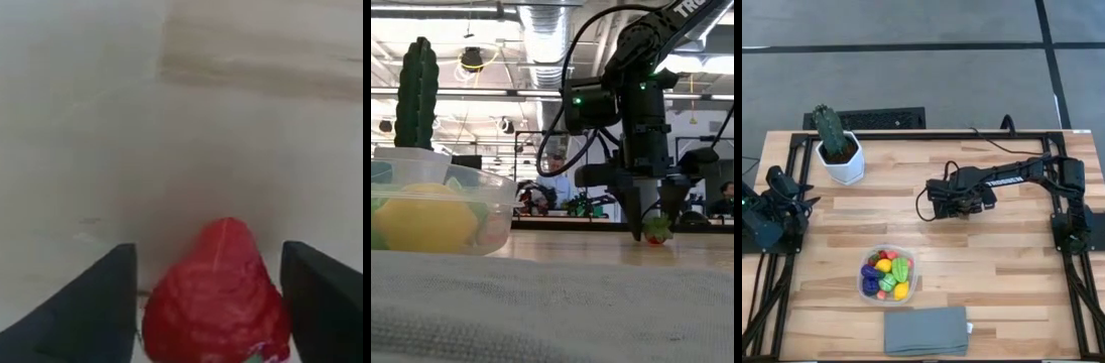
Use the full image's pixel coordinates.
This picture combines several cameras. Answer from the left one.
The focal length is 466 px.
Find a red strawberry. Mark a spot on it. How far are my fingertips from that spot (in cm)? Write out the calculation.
Where the fingertips would meet: at (211, 259), depth ≈ 10.9 cm
Red strawberry: at (216, 299), depth ≈ 9.2 cm
Ahead = object depth − fingertip depth = 9.2 − 10.9 = -1.7 cm
Right of the fingertips ≈ -0.1 cm
Down from the fingertips ≈ 0.5 cm
Distance = √(ahead² + right² + down²) = √((-1.7)² + (-0.1)² + 0.5²) = 1.8 cm
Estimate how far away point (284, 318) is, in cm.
9.5
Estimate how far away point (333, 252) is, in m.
0.115
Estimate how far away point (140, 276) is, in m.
0.113
